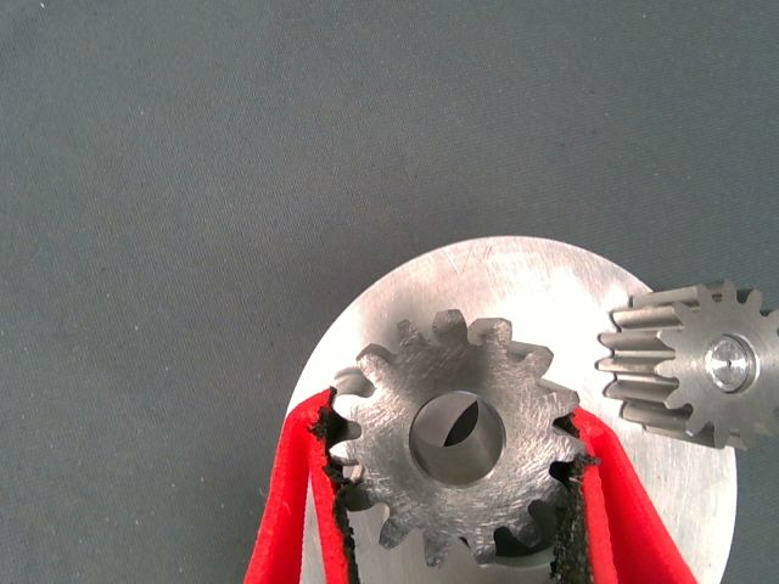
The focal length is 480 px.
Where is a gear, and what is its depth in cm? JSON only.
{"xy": [471, 487], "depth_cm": 7.5}
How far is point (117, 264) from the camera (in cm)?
12.3
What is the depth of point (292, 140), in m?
0.135
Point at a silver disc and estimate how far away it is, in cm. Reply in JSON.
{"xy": [558, 291], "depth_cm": 13.2}
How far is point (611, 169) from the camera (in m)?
0.152
